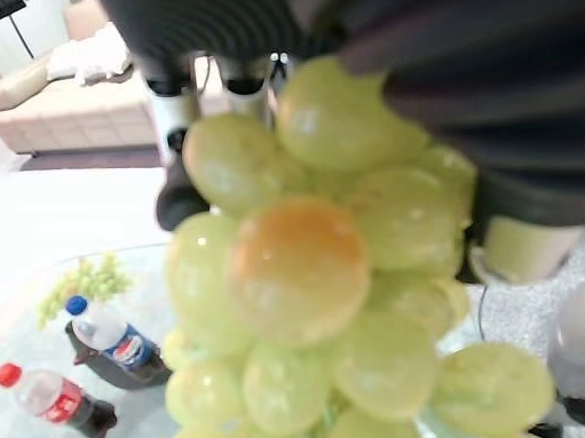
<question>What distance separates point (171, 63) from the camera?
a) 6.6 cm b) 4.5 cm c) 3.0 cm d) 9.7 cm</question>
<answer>d</answer>
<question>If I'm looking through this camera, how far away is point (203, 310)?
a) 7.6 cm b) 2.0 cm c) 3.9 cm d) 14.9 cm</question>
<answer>a</answer>
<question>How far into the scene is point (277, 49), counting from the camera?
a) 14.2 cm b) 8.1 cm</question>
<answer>b</answer>
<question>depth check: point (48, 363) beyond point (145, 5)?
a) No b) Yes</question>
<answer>b</answer>
